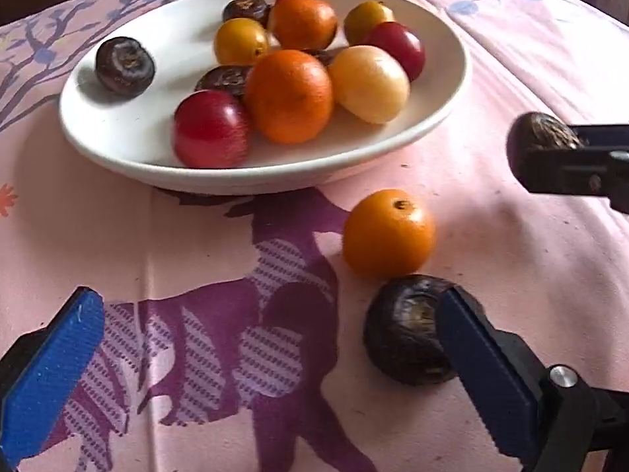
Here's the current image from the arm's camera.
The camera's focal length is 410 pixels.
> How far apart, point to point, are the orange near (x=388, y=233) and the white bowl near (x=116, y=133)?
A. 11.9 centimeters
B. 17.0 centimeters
B. 17.0 centimeters
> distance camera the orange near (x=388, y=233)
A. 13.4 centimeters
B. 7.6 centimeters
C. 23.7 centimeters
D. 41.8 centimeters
A. 13.4 centimeters
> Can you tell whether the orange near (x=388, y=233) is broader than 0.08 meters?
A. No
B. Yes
A. No
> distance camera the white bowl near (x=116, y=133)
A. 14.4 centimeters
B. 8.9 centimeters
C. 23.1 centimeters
C. 23.1 centimeters
